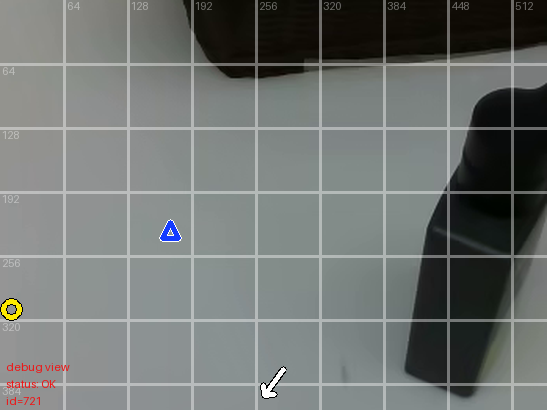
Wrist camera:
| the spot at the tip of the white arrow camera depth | 38.4 cm. |
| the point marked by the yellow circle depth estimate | 42.3 cm. |
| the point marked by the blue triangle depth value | 45.3 cm. |
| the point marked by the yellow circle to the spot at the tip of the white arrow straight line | 14.7 cm. |
